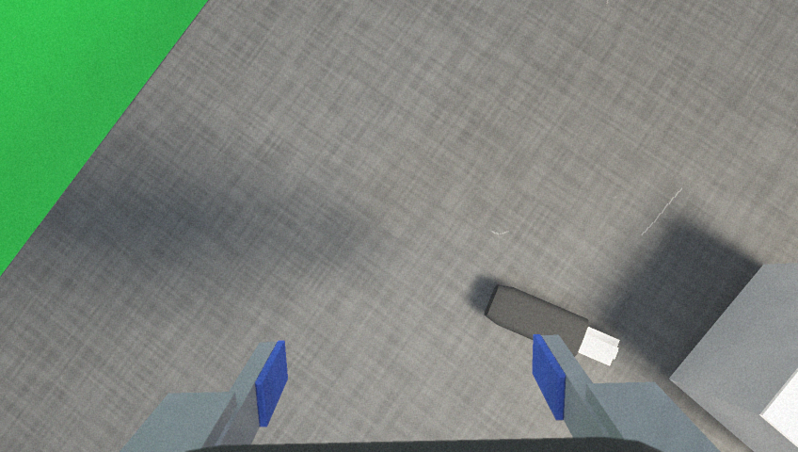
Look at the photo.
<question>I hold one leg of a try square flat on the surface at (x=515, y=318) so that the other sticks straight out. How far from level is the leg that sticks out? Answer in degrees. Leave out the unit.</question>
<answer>90</answer>
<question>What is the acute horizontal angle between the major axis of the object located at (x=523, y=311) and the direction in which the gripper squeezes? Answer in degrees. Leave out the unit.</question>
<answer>25</answer>
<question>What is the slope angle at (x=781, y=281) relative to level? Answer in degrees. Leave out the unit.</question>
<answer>90</answer>
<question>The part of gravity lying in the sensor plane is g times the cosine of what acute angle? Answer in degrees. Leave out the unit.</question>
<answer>84</answer>
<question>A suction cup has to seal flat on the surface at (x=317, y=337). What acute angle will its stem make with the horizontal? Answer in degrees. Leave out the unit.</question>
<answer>90</answer>
